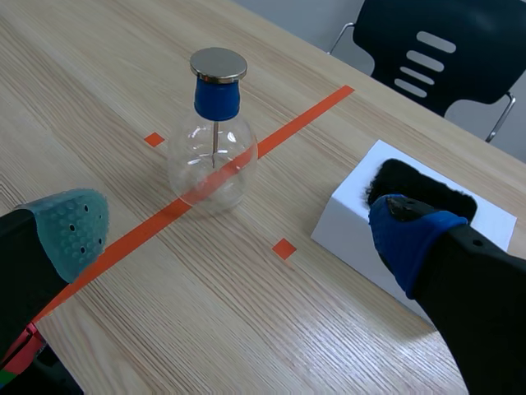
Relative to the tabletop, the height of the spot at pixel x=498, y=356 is 237 millimeters.
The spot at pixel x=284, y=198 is 0 millimeters above the tabletop.
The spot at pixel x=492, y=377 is 233 millimeters above the tabletop.
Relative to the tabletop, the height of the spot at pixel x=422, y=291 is 221 millimeters.
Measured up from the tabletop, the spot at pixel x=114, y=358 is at 0 millimeters.
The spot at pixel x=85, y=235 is 206 millimeters above the tabletop.
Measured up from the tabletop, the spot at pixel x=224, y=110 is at 122 millimeters.
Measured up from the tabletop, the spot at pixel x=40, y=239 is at 219 millimeters.
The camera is 301 millimeters above the tabletop.
